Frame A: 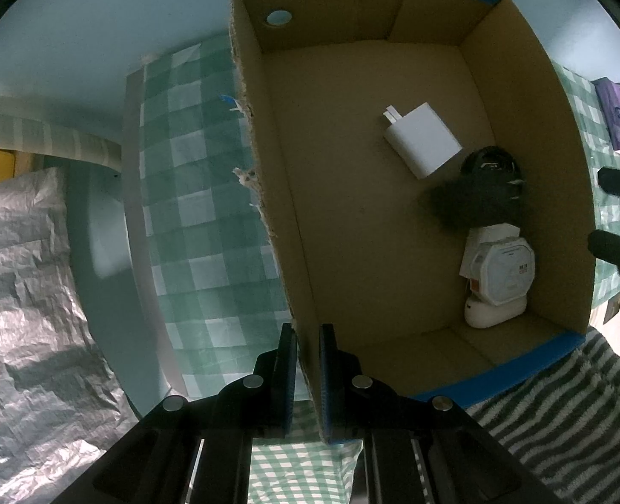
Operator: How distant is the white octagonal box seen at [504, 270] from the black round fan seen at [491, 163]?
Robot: 9 cm
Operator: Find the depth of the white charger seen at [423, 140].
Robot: 18 cm
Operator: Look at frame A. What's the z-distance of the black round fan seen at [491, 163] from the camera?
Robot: 18 cm
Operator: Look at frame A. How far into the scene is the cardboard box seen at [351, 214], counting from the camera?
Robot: 21 cm
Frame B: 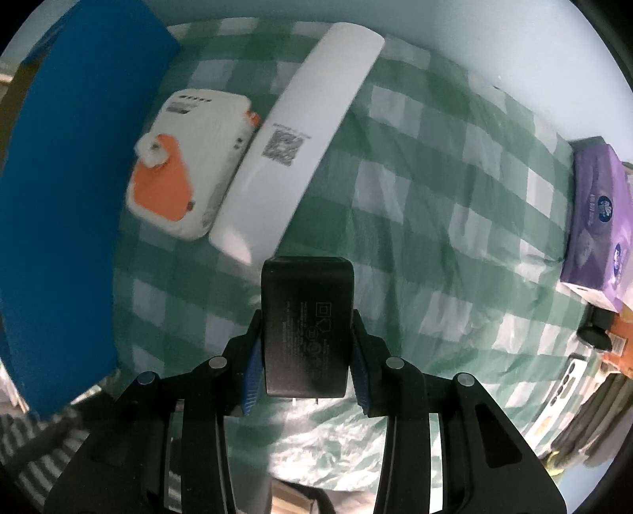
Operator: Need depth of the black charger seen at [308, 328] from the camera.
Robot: 10 cm
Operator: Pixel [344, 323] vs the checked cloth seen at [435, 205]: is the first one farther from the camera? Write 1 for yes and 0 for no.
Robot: 0
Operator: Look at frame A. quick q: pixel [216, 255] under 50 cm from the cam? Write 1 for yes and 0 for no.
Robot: 1
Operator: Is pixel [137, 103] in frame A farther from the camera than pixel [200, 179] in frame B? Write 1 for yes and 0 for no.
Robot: 1
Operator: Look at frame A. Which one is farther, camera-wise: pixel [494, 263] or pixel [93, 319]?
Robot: pixel [93, 319]
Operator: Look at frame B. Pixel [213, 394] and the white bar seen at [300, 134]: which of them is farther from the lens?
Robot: the white bar seen at [300, 134]
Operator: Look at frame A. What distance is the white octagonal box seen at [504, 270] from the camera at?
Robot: 17 cm
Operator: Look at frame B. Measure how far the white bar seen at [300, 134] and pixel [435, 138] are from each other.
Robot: 9 cm
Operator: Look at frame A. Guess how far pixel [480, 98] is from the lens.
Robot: 20 cm
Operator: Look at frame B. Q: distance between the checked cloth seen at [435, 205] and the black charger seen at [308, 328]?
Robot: 11 cm
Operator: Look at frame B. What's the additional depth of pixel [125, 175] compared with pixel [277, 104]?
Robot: 3 cm
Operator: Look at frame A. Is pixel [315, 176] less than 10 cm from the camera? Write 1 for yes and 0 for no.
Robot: 0
